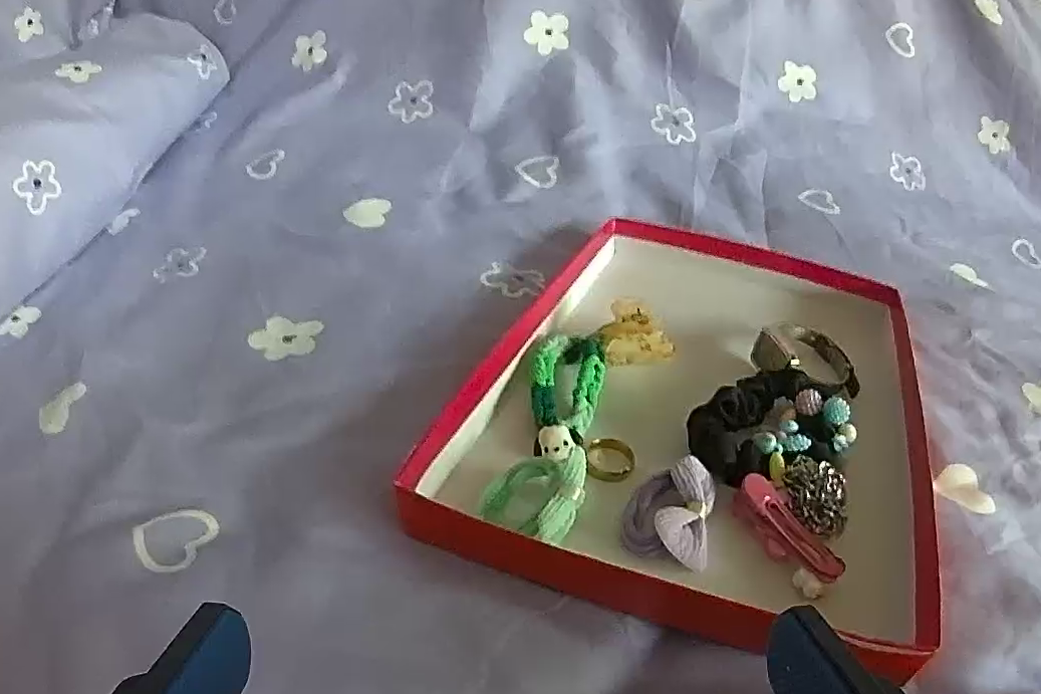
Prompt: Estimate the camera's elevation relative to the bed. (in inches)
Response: 7.5in

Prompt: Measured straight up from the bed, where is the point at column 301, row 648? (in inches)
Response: 0.0in

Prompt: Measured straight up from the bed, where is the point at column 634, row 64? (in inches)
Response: 4.5in

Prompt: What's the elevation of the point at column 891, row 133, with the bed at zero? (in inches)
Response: 4.0in

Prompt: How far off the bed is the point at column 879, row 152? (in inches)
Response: 3.2in

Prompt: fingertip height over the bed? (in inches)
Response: 3.0in

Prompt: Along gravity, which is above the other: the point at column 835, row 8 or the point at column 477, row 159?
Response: the point at column 835, row 8

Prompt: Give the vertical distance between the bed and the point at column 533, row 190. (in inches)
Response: 0.7in

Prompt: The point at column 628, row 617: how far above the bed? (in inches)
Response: 0.0in

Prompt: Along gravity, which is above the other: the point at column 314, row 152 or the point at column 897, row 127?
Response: the point at column 897, row 127

